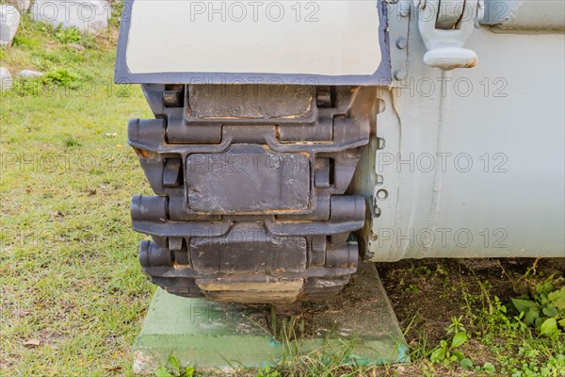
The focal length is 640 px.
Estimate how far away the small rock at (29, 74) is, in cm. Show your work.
Edge pixels: (18, 73), (43, 73)
True span: about 28.5 cm
Span in pixels = 43 - 18 = 25 px
Distance from the camera = focal length * true span / span in pixels = 640 * 28.5 / 25 = 729.6 cm
